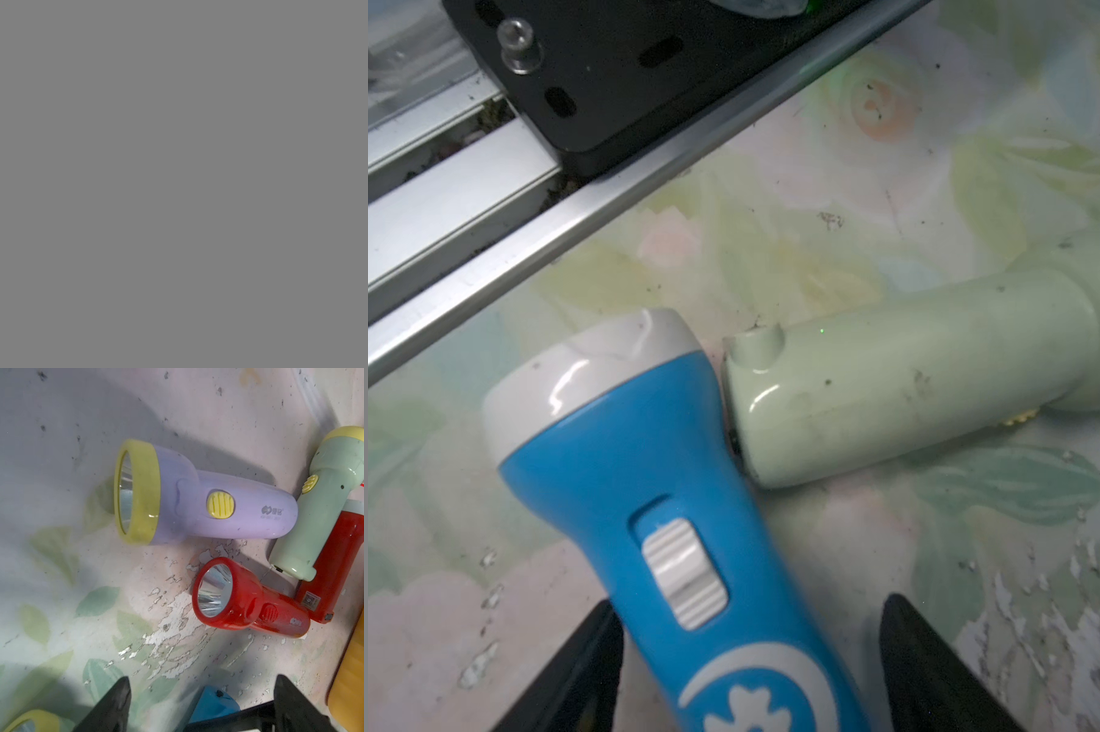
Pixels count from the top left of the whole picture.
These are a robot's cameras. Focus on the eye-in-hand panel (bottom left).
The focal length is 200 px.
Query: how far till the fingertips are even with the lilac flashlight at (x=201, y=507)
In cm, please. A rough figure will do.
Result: approximately 4 centimetres
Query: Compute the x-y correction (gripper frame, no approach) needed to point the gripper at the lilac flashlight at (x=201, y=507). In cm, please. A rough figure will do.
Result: left: 0 centimetres, up: 6 centimetres
